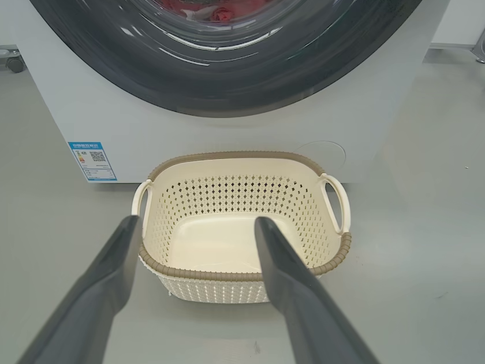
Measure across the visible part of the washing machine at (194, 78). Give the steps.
Physical size ≈ 58.8 cm
Edge pixels: (33, 78), (413, 78)
Apparent size = 413 - 33 = 380 px
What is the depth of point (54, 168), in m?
0.703
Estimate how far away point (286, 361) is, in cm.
39.9
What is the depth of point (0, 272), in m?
0.518
